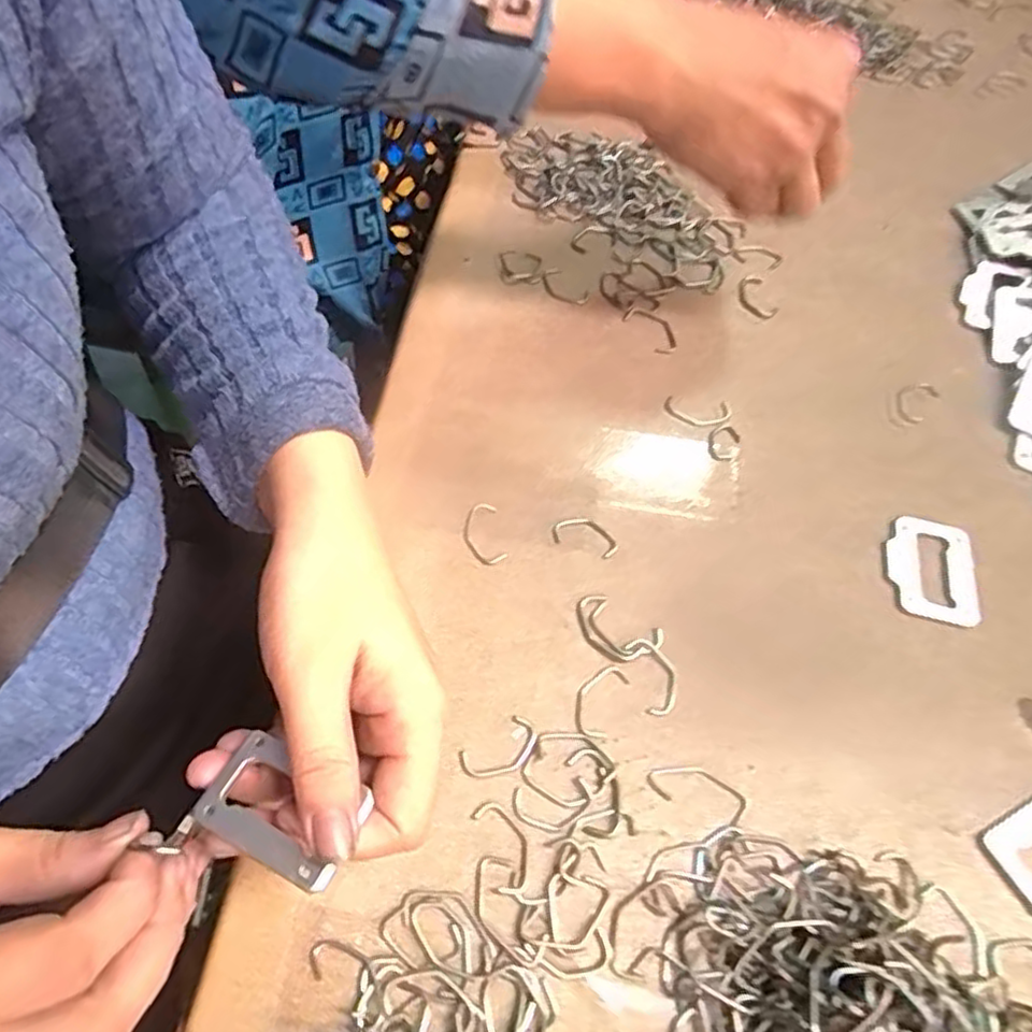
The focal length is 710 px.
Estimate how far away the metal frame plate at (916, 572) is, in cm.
33.9
